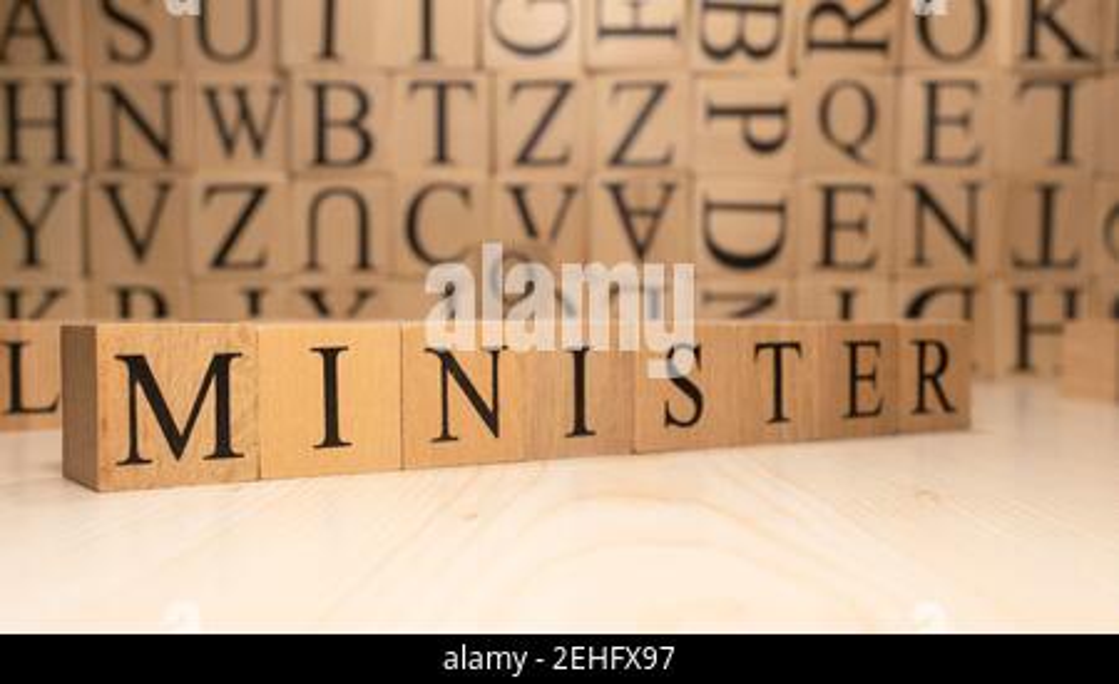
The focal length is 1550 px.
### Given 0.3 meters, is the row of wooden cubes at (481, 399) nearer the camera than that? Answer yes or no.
Yes

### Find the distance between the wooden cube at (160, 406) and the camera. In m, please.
0.200 meters

